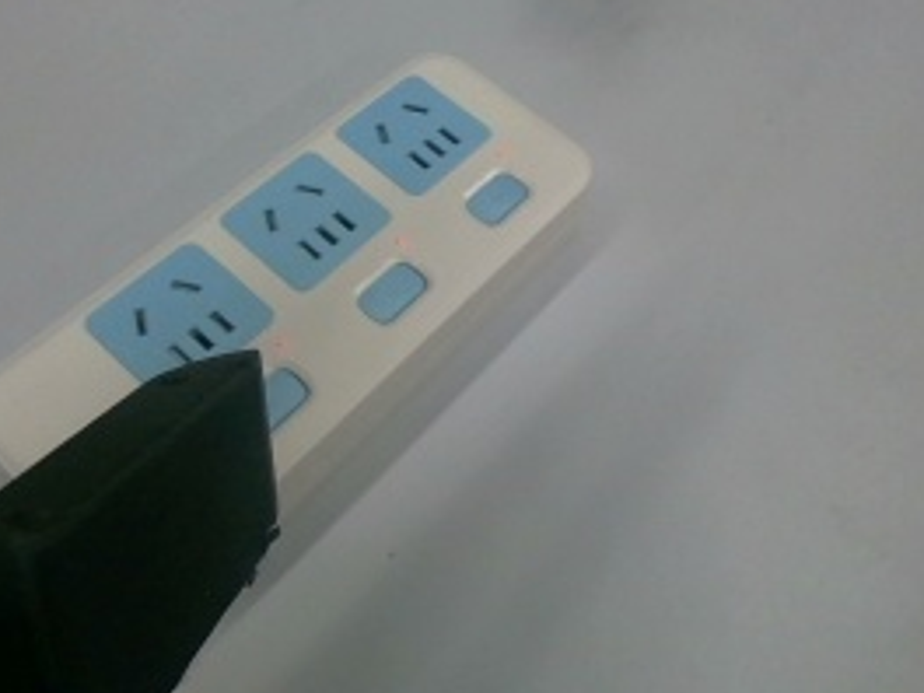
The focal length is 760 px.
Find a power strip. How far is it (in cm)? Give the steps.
Location: (285, 267)
Edge pixels: (211, 207), (377, 423)
Size in the image = sqrt((377 - 211)^2 + (423 - 207)^2) = 272 px
Physical size: about 7.5 cm
Distance from the camera = focal length * physical size / size in the image = 760 * 7.5 / 272 = 21.0 cm
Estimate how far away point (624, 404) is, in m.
0.230
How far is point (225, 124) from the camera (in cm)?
25.5
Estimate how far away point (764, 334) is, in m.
0.245
